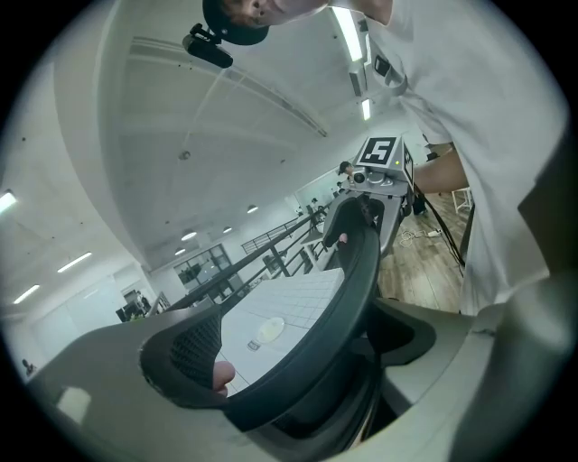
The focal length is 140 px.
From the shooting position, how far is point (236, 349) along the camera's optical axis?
20.46 inches

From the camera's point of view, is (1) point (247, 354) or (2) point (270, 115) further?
(2) point (270, 115)

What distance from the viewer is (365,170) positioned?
24.0 centimetres

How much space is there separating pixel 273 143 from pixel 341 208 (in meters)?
4.46

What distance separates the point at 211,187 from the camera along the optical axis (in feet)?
12.91

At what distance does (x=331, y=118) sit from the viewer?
3.59 meters

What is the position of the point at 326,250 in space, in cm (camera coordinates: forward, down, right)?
(305.5, 47.6, 83.5)

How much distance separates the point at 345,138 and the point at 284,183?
3.12 meters

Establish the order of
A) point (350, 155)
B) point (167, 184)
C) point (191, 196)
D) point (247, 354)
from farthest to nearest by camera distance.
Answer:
point (350, 155), point (191, 196), point (167, 184), point (247, 354)

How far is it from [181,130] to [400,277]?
401.8 cm

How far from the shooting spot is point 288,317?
0.62m

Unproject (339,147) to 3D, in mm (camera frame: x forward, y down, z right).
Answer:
(4626, -3176, 1885)

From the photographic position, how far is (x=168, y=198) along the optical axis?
297.6cm

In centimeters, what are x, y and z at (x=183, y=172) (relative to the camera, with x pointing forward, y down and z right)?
(267.6, -138.6, -257.7)

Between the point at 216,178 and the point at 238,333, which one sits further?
the point at 216,178

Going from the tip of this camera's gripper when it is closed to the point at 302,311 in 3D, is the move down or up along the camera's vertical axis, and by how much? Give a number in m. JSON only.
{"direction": "down", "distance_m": 0.350}

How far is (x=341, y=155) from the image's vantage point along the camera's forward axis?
469.7cm

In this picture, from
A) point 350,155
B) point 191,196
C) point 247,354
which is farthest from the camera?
point 350,155

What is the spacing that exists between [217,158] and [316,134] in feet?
11.95

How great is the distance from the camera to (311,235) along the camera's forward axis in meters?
2.23

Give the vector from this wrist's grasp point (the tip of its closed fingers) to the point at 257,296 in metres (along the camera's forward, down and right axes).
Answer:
(0.906, 0.484, -0.267)

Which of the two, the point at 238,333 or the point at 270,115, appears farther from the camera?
the point at 270,115

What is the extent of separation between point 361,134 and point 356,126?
378 mm

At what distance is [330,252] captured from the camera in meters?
2.91

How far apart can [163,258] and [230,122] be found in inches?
255.34

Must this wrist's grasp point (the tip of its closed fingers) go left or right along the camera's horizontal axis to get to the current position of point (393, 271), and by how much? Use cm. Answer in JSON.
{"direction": "right", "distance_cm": 133.2}

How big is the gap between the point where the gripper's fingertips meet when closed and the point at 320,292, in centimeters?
66.6
